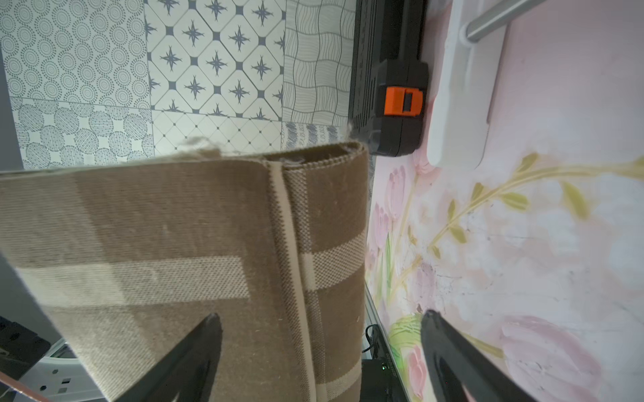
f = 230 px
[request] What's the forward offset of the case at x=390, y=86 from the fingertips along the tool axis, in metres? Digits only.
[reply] 0.309
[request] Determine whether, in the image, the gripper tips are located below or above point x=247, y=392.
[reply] above
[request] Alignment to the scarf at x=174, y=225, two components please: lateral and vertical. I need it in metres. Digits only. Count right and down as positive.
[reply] [-0.080, -0.020]
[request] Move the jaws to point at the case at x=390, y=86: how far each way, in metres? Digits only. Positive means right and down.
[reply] [0.104, -0.076]
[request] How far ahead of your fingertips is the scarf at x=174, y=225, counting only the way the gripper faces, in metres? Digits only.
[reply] 0.041
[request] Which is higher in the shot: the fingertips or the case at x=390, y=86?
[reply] the case at x=390, y=86
